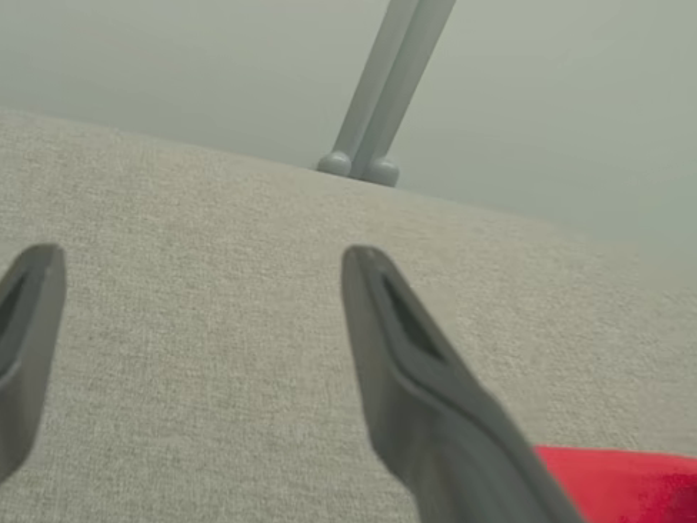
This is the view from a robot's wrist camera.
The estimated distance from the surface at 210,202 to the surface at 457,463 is 33.1 cm.
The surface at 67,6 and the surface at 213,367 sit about 48.3 cm from each other.
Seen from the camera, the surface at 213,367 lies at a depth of 28.8 cm.
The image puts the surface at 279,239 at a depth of 38.9 cm.
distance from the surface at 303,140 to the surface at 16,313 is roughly 70.1 cm
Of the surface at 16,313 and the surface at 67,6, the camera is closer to the surface at 16,313.
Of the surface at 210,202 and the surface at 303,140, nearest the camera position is the surface at 210,202.
